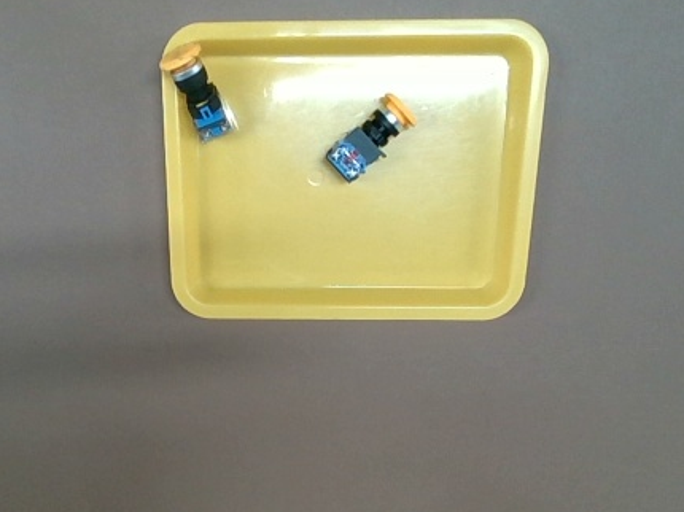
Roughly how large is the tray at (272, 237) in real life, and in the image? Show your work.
True size ~ 33.0 cm
Edges: (167, 169), (535, 169)
Apparent size = 535 - 167 = 368 px
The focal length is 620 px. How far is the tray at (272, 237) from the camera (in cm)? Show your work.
Depth = focal length * true size / apparent size = 620 * 33.0 / 368 = 55.6 cm
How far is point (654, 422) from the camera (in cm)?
62.8
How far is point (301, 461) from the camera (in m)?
0.661
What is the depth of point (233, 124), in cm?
56.4
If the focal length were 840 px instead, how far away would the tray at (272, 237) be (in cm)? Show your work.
Depth = focal length * true size / apparent size = 840 * 33.0 / 368 = 75.3 cm
